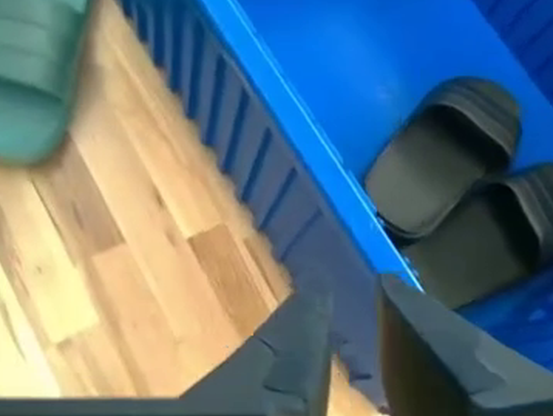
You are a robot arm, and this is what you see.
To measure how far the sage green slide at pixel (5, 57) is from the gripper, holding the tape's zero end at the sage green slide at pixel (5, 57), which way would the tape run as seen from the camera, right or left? right
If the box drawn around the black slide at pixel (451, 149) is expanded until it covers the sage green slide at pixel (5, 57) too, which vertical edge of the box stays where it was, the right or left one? right
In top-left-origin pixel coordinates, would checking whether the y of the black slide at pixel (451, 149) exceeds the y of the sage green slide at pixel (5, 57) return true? yes
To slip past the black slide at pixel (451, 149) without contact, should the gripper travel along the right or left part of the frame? left
